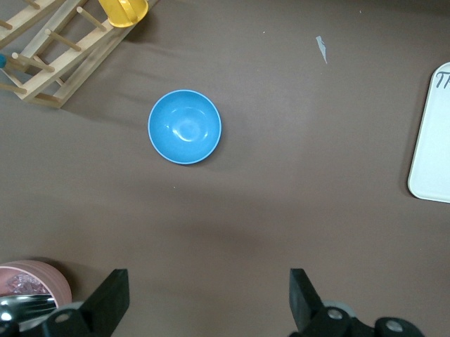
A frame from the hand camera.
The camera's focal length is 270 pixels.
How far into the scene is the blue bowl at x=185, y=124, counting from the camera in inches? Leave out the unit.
21.0

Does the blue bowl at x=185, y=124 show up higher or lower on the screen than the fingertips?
higher

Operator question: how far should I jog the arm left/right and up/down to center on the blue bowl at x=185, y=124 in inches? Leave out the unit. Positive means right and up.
(-2.9, +4.8)

